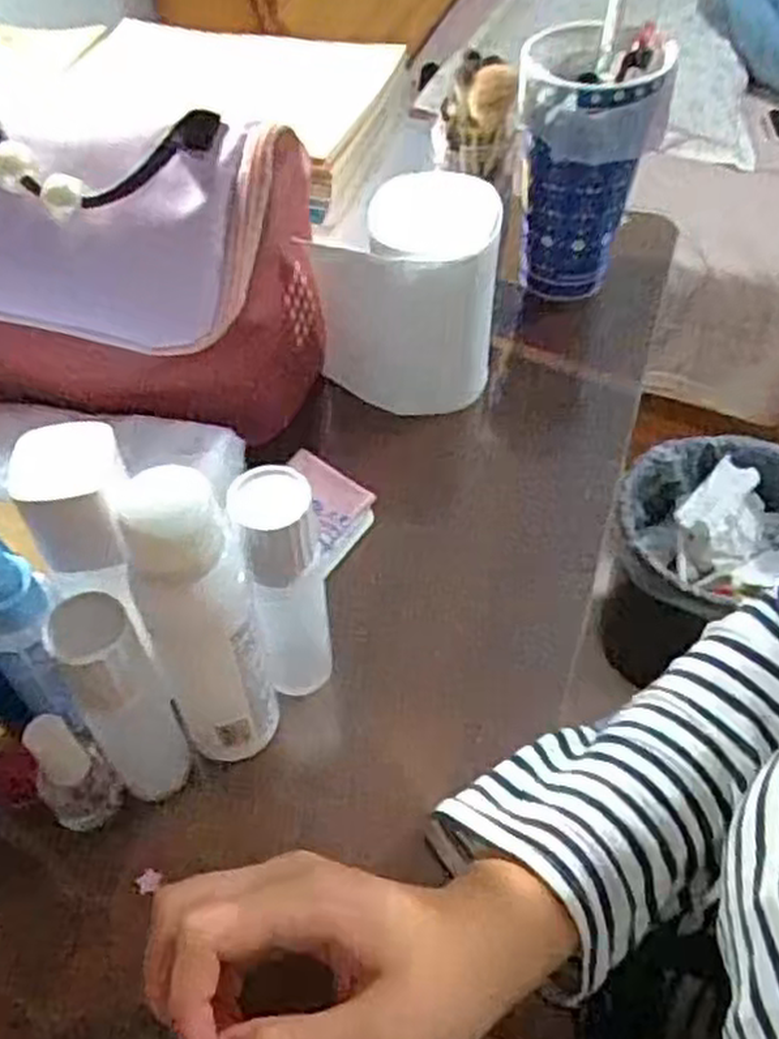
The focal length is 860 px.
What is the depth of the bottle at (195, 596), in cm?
35.9
